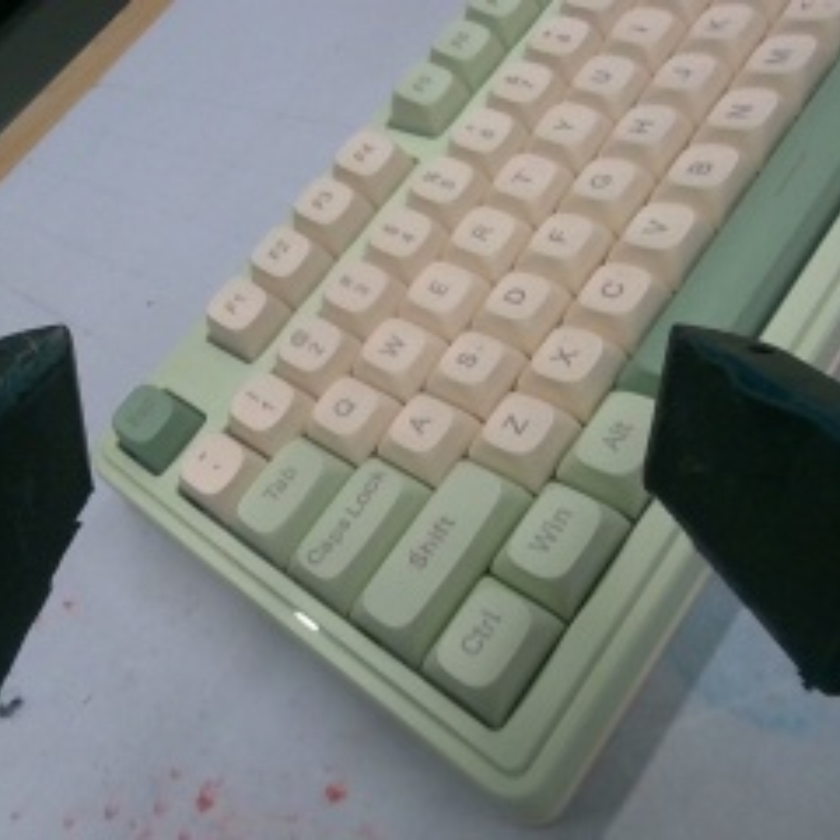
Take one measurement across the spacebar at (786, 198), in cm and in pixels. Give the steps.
Real span ≈ 1.8 cm
Endpoints: (756, 177), (828, 227)
Apparent span = √((828 − 756)² + (227 − 177)²) = 88 px
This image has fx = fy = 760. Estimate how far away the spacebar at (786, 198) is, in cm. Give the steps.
Depth = focal length × real span ÷ apparent span = 760 × 1.8 ÷ 88 = 15.5 cm
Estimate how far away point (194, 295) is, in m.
0.274
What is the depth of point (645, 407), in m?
0.148
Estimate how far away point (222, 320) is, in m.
0.200
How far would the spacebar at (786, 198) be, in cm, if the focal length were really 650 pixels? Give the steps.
Depth = focal length × real span ÷ apparent span = 650 × 1.8 ÷ 88 = 13.3 cm
